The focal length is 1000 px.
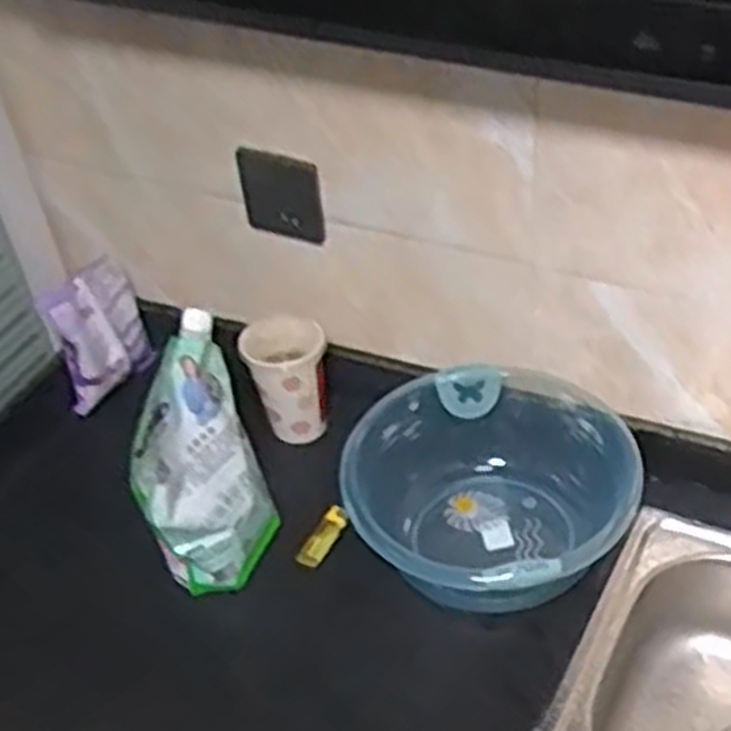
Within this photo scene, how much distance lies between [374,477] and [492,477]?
132 millimetres

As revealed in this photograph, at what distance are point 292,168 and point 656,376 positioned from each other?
42.6 centimetres

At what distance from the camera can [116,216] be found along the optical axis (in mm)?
1256

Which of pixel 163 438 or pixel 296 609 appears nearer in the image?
pixel 163 438

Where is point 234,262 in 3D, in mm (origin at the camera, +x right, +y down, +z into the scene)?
(-140, -110, 1223)

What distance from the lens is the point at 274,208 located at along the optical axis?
1143mm

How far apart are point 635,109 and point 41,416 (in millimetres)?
759

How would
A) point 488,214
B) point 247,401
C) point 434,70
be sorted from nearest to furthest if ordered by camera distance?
point 434,70
point 488,214
point 247,401

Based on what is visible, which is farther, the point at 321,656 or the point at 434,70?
the point at 321,656

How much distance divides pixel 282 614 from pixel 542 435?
1.105ft

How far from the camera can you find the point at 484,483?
42.47 inches

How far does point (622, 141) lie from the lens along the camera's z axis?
885 millimetres

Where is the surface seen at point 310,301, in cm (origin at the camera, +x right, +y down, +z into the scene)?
(-5.6, -6.7, 120.2)

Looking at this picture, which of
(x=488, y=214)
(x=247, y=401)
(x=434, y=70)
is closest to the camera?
(x=434, y=70)

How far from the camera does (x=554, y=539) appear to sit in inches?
40.33

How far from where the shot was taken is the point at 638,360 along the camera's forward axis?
1035 millimetres

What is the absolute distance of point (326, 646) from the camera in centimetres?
103.7

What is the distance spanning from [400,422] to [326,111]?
0.31 meters

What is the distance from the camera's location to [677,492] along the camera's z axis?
3.641ft

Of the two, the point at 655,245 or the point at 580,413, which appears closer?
the point at 655,245

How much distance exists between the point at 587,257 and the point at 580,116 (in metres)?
0.14

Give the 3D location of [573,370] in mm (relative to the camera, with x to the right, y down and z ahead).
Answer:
(228, 3, 1091)

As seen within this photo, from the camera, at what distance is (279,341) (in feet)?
3.75
